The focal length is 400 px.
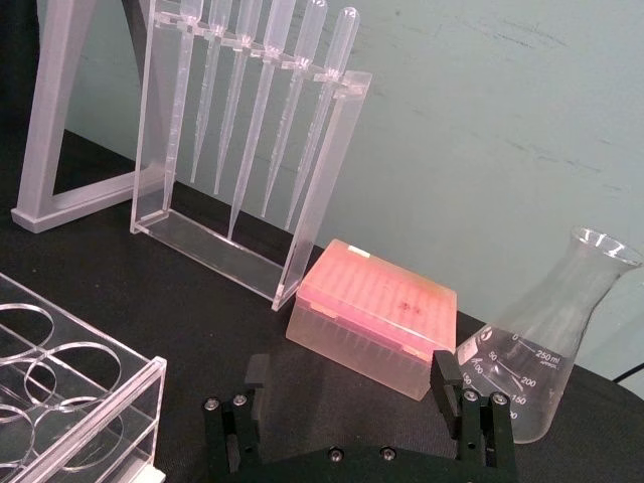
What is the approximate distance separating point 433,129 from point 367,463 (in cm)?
59.5

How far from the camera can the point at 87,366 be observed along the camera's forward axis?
233 mm

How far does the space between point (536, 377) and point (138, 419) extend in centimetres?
23.8

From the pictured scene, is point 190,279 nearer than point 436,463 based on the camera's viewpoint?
No

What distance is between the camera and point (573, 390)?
0.351m

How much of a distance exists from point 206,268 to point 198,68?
511 millimetres

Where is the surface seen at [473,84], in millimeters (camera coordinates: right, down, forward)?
(224, -233, 579)

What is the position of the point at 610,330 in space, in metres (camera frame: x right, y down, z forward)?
(0.489, 0.149, 0.664)

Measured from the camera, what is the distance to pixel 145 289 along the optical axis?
0.301 m

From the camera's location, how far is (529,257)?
0.651m

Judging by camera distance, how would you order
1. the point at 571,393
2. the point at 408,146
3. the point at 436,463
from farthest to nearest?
the point at 408,146
the point at 571,393
the point at 436,463

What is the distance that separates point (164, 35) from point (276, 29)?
8.4 centimetres

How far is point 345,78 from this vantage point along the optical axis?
250 millimetres

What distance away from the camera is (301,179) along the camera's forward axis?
30.0 centimetres

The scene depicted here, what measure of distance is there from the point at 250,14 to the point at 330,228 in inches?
19.94

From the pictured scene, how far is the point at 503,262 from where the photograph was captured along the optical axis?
667mm

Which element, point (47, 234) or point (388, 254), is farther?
point (388, 254)

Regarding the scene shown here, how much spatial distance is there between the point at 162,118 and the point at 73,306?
15.5cm

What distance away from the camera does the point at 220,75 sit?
0.700 meters

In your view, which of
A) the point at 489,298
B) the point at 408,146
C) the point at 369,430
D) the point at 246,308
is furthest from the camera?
the point at 489,298

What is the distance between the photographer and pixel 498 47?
1.807ft

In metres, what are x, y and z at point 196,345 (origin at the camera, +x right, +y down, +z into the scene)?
(-0.085, 0.071, 0.271)
